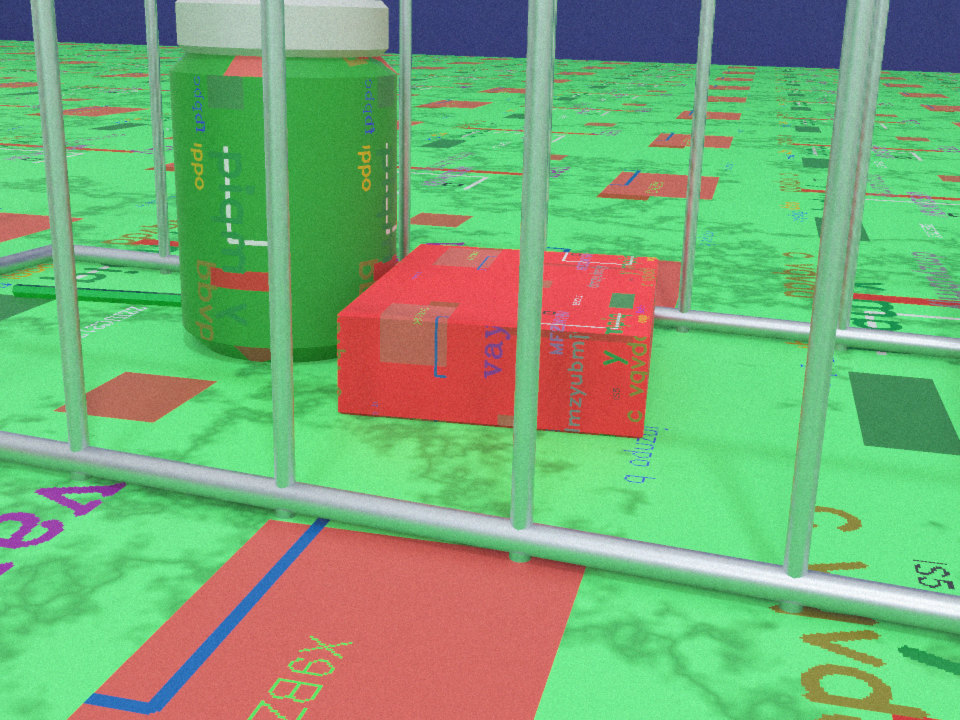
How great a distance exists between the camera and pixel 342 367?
0.279 meters

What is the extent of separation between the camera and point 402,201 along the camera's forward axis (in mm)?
386

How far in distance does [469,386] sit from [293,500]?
0.067 m

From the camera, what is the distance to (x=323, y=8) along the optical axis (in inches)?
11.64

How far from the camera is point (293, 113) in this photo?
29.8 cm

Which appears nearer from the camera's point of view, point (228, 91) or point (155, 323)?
point (228, 91)

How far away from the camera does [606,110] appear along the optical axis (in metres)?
1.247

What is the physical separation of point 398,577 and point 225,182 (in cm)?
14.5

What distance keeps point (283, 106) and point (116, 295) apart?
20.2 centimetres

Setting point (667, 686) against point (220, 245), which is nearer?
point (667, 686)

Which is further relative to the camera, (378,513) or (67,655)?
(378,513)

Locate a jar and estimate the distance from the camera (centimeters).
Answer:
(321, 169), 30.5 centimeters

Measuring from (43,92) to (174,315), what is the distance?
15.9cm

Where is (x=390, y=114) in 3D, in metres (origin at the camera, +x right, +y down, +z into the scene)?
(-0.025, -0.069, 0.320)

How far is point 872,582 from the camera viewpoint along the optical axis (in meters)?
0.189

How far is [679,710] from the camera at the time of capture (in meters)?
0.165

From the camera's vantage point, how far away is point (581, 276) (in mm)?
320

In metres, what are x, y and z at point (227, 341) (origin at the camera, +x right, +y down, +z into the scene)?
(-0.071, -0.005, 0.318)
